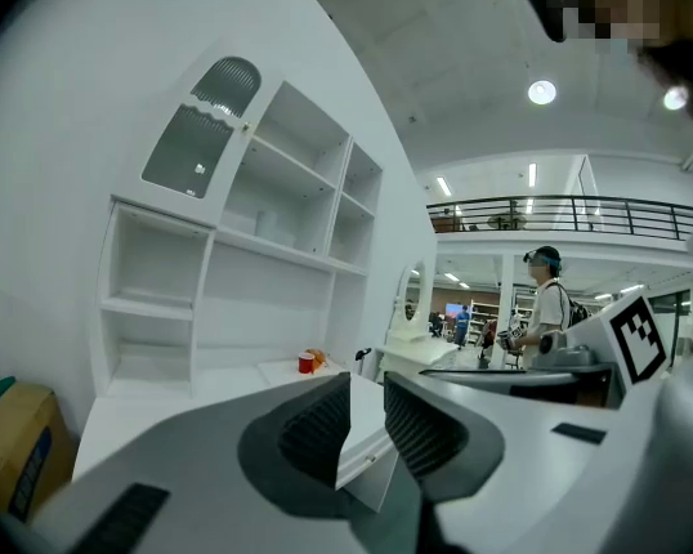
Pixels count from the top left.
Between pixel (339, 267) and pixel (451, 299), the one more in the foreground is pixel (339, 267).
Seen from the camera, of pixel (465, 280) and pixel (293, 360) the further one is pixel (465, 280).
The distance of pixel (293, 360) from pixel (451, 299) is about 19 feet.
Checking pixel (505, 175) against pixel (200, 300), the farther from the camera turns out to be pixel (505, 175).
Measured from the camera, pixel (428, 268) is 7 feet away.
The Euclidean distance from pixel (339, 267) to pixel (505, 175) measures 20 feet.
